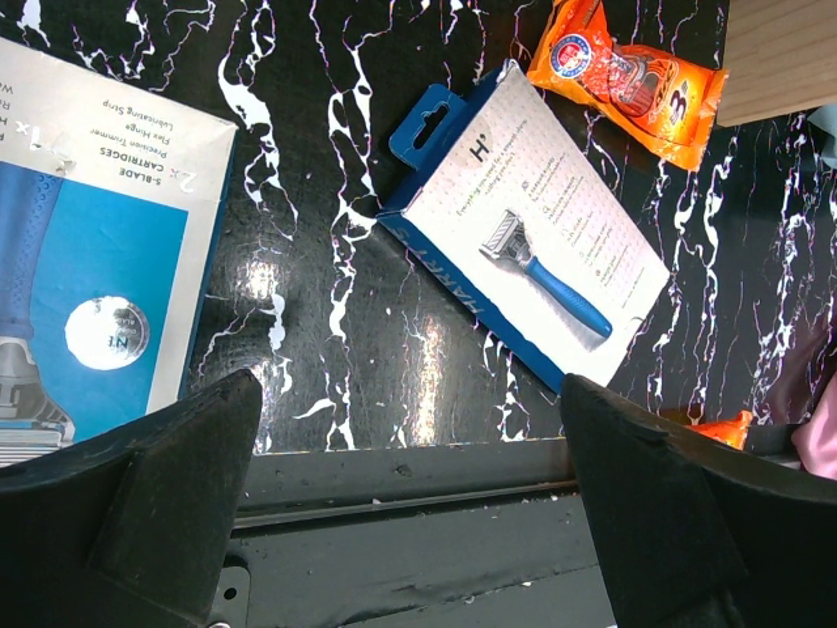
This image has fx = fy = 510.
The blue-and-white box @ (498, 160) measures 11.7 cm across.
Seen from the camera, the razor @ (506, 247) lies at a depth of 28.7 cm.
